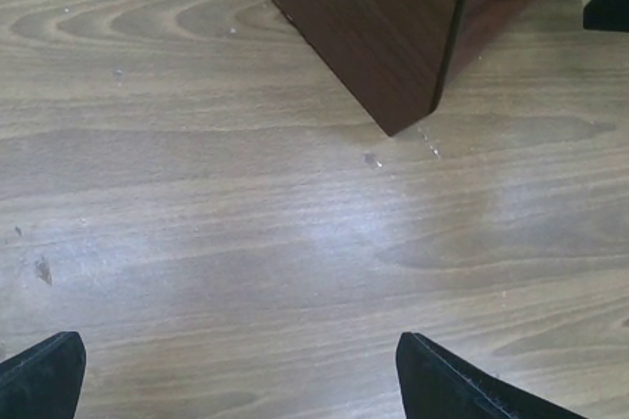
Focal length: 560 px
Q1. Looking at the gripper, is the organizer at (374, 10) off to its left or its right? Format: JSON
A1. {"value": "right"}

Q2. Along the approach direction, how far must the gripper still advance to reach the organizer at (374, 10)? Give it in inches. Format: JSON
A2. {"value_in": 7}

